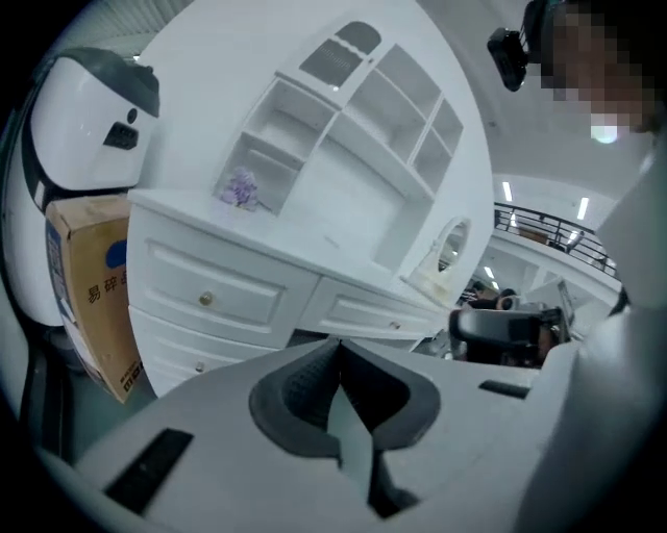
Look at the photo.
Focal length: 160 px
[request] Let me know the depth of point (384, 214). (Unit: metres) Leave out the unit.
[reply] 1.007
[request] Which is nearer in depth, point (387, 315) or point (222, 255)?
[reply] point (222, 255)
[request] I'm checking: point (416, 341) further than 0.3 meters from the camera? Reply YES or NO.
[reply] YES
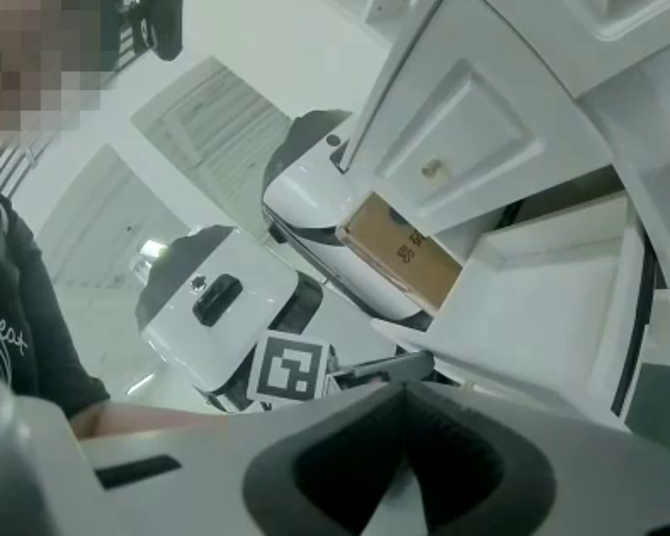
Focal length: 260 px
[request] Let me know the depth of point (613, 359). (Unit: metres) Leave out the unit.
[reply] 0.144
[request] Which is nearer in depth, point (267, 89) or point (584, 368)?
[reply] point (584, 368)
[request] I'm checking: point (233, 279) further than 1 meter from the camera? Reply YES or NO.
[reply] NO
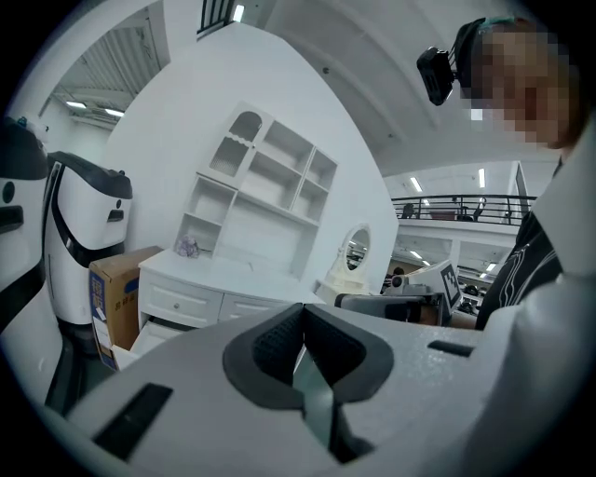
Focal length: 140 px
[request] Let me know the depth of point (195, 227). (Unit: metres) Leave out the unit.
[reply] 0.948
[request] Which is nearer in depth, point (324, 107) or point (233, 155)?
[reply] point (233, 155)
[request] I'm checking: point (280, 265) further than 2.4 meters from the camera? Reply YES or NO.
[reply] NO
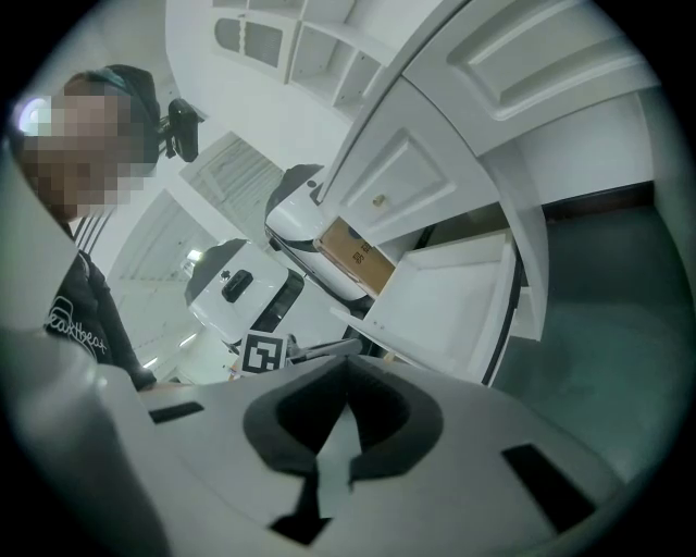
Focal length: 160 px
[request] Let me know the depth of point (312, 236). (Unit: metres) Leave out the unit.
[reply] 0.870
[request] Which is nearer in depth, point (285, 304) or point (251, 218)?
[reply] point (285, 304)
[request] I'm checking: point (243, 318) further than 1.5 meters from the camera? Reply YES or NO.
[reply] NO
